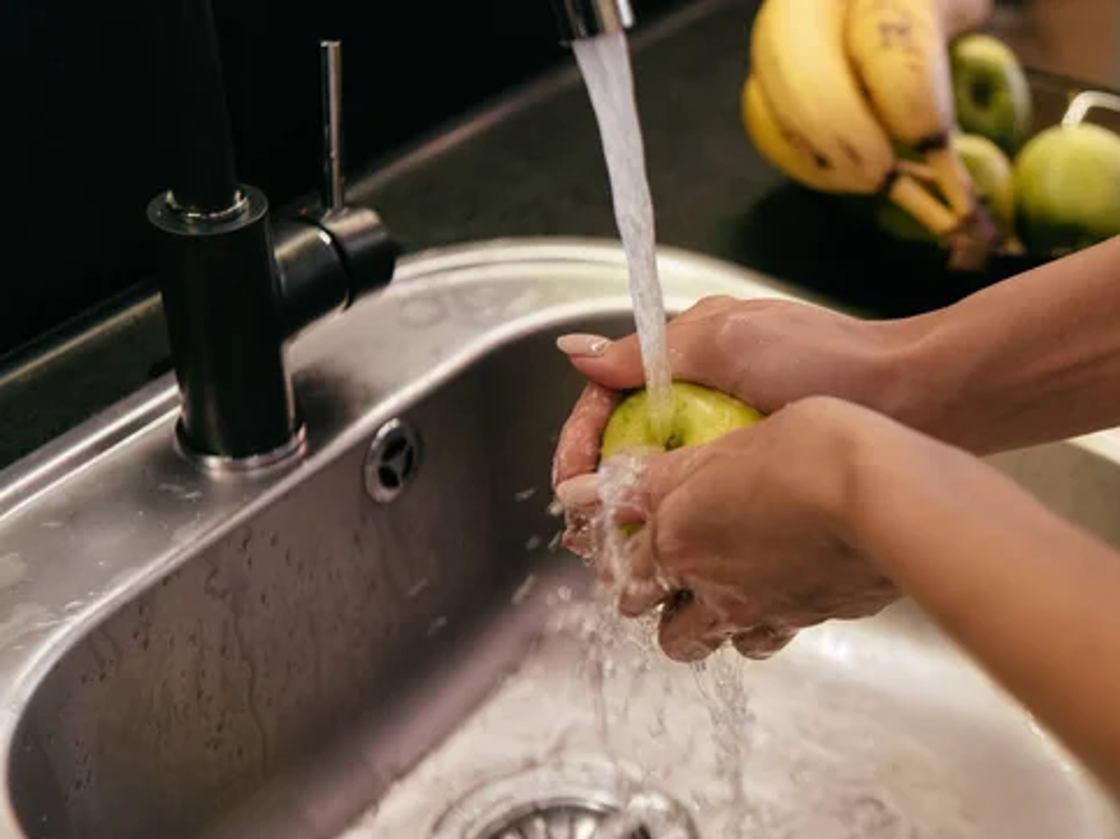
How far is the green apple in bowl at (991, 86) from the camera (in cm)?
96.5
